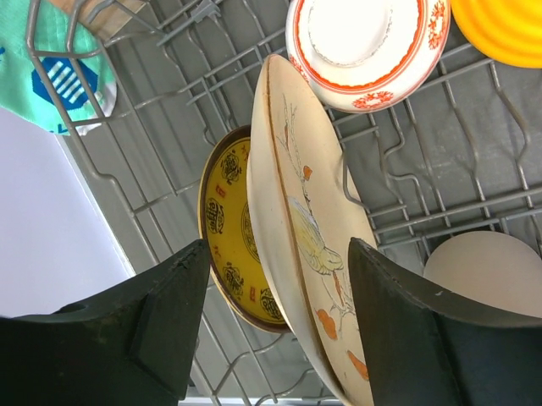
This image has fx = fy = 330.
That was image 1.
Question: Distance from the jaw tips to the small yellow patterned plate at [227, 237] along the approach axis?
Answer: 1.5 inches.

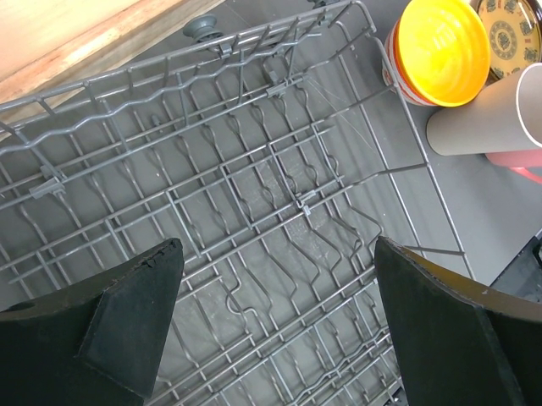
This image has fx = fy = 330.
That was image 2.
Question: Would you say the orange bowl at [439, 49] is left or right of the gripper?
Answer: Right.

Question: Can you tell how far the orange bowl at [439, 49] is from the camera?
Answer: 15.2 inches.

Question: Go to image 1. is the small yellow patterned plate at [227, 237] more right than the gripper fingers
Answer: Nope.

